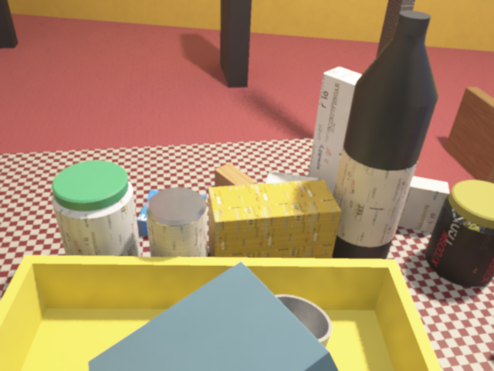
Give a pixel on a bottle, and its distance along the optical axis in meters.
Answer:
(384, 141), 0.475 meters

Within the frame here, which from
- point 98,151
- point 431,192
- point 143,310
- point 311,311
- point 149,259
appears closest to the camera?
point 311,311

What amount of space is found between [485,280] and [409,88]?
27.5 centimetres

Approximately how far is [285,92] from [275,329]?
2.357 metres

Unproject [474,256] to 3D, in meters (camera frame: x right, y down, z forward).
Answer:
(0.272, 0.085, 0.532)

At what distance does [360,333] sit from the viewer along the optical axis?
497 mm

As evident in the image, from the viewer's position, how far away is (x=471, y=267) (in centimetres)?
54.2

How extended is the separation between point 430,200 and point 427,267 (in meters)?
0.093

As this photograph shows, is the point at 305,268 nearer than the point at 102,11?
Yes

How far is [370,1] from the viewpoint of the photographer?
128.14 inches

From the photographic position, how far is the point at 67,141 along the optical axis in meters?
2.022

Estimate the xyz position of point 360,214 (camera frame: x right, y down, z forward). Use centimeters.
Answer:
(13.7, 3.5, 53.6)

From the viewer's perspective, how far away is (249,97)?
249.5 centimetres

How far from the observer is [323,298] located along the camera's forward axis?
51.0cm

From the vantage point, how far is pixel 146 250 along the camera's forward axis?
594 mm

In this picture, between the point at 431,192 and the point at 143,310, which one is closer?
the point at 143,310

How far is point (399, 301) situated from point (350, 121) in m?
0.199

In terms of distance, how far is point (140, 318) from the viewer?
1.638ft

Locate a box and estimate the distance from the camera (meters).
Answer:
[273, 220], 0.509 meters
